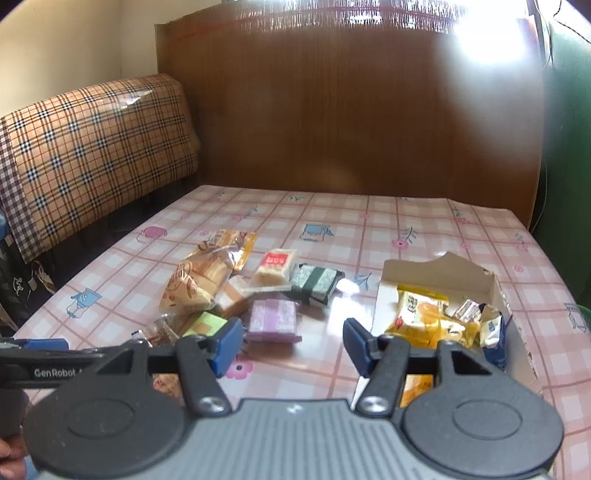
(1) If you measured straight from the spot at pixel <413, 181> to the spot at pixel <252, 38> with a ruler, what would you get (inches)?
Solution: approximately 32.9 inches
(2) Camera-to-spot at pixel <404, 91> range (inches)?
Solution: approximately 31.7 inches
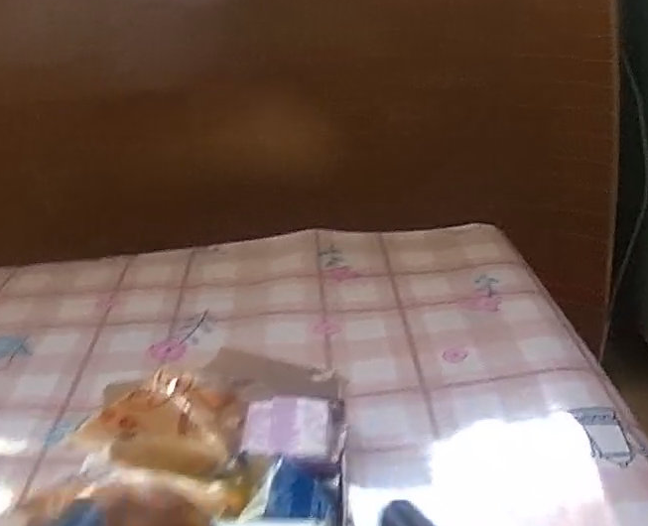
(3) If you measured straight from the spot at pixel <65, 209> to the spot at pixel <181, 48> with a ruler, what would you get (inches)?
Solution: approximately 12.3 inches
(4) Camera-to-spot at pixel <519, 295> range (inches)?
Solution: approximately 22.8 inches
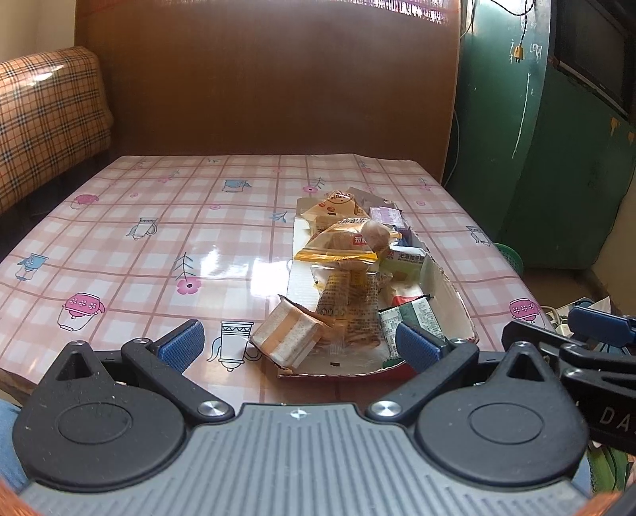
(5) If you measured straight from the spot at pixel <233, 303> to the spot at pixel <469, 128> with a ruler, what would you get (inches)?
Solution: approximately 52.2 inches
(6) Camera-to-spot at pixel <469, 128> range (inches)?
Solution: approximately 45.3 inches
